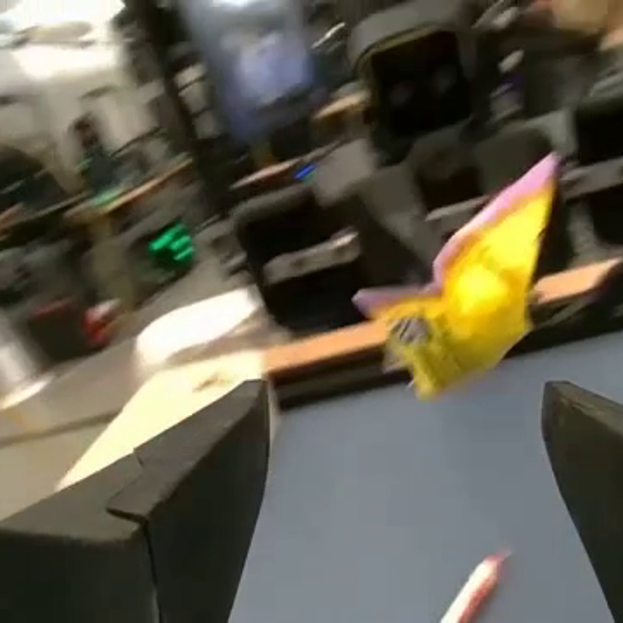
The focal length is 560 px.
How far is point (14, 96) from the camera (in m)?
4.04
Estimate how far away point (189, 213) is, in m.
4.72
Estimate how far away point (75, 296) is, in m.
3.87
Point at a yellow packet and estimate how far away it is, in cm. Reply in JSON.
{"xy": [456, 321], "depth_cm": 15.6}
